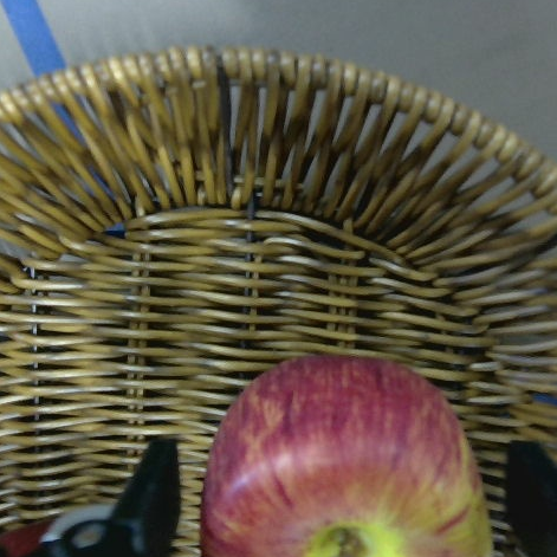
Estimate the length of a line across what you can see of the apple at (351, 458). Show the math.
Actual span ≈ 5.6 cm
Edges: (209, 458), (473, 458)
Span in the image = 473 − 209 = 264 px
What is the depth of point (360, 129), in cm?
13.7
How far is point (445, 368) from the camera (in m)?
0.168
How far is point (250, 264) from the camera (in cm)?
15.9
